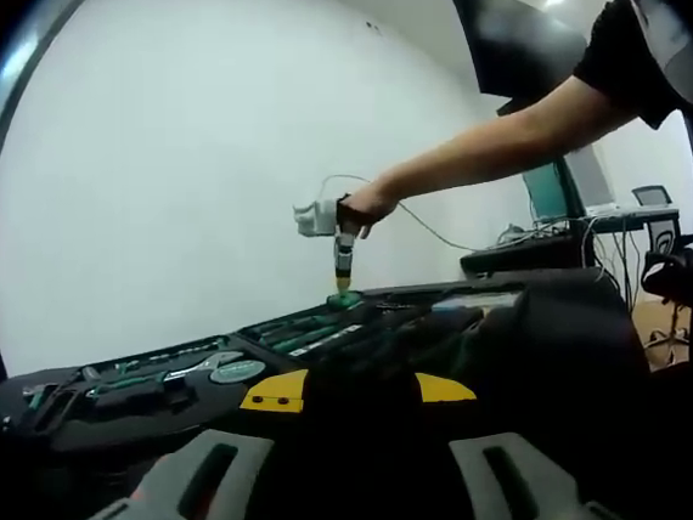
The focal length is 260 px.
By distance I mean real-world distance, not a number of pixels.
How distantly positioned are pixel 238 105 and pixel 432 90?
1.330 m

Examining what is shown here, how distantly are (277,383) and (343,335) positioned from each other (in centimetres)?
19.5

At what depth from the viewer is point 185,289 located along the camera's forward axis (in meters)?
0.515

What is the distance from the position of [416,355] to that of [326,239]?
0.614 m

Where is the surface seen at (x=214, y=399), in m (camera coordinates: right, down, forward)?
(-0.099, 0.102, 0.151)

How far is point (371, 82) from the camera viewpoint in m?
1.011

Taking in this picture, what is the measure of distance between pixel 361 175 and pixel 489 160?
63.7cm

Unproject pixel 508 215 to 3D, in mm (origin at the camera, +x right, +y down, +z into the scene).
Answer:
(1387, -382, 1869)

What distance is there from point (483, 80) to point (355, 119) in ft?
1.949

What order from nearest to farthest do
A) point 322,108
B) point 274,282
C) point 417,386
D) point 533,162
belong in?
point 417,386 < point 533,162 < point 274,282 < point 322,108

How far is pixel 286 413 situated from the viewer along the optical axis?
80 mm

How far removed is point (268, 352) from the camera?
0.259 meters

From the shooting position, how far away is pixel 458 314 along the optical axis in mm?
272

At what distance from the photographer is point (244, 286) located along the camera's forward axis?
612mm

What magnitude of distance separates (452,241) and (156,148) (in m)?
1.289

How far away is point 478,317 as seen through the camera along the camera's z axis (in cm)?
24.1

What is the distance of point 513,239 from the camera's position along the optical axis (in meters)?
1.251

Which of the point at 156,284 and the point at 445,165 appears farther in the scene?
the point at 156,284

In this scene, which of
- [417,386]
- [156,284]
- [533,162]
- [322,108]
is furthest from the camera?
[322,108]

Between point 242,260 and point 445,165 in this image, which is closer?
point 445,165

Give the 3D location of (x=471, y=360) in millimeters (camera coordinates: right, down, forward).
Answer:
(87, 71, 156)

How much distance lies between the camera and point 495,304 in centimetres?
26.5

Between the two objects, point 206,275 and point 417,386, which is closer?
point 417,386
